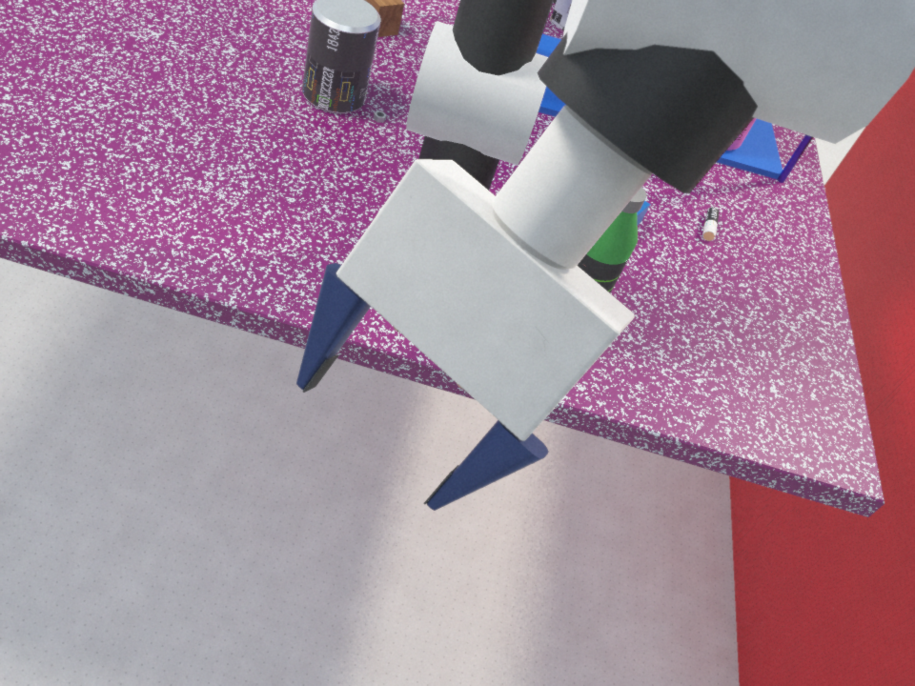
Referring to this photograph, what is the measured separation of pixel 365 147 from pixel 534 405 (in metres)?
0.702

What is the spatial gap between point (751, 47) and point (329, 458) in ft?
4.647

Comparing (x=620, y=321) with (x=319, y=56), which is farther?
(x=319, y=56)

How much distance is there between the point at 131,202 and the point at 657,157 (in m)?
0.665

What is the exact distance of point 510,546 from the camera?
5.210 ft

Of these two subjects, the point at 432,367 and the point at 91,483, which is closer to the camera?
the point at 432,367

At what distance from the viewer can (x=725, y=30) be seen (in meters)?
0.269

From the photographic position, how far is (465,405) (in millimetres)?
1775

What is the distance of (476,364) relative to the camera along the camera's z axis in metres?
0.337

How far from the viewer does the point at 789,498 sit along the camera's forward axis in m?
1.539

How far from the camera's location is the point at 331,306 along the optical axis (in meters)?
0.367

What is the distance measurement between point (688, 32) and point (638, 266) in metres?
0.697

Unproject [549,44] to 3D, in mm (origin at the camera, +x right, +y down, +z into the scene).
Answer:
(127, -413, 1211)

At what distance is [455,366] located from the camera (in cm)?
34.0

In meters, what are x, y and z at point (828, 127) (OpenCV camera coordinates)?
(0.125, -0.073, 0.296)

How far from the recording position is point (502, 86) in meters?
0.702

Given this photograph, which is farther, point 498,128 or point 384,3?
point 384,3
